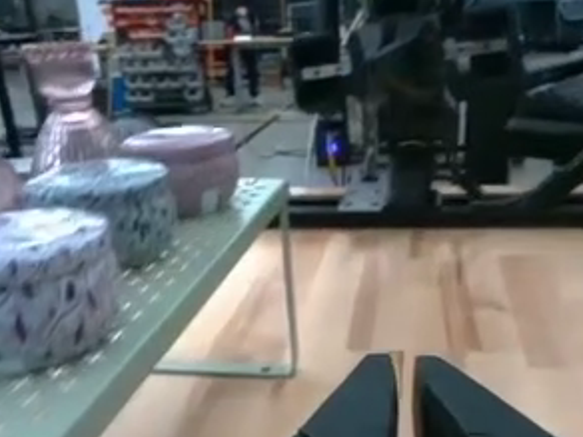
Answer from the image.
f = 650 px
Input: distance camera the spot at [362, 124]
(in cm) Just the number.
Output: 72.6
Input: From where the camera is, is the spot at [564, 286] the more distant one compared to the spot at [74, 340]? Return a boolean.
Output: true
Input: Tell me the distance between the camera and the spot at [168, 288]. (in cm) Just the number.
Output: 26.3
Input: checking depth order, the spot at [336, 98] or the spot at [62, 224] nearer the camera?
Output: spot at [62, 224]
Input: Next, the distance between the spot at [28, 306] and the spot at [336, 98]. (in cm) Just the number.
Output: 40.3
Input: How much is the distance from the spot at [74, 340] to the spot at [362, 124] in cm? Just the number.
Output: 55.6
Input: Report the depth value at the spot at [28, 306]. (in cm) Just the number.
Output: 20.0
